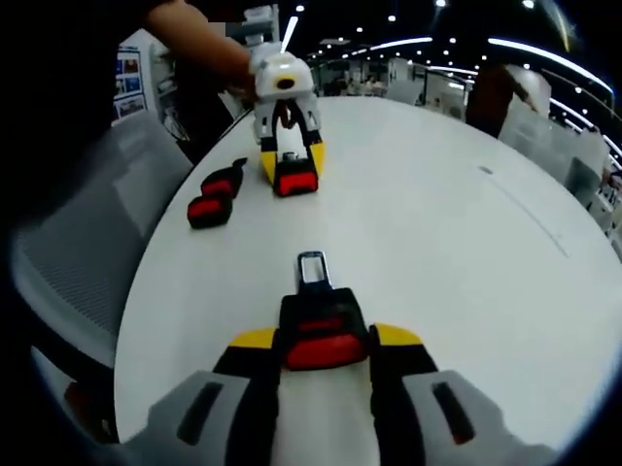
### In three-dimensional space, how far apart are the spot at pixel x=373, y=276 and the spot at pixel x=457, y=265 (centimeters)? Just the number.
8.5

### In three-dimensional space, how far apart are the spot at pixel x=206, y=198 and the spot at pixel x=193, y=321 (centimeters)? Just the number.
13.7

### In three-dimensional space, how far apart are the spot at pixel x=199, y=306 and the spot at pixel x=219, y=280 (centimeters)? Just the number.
3.0

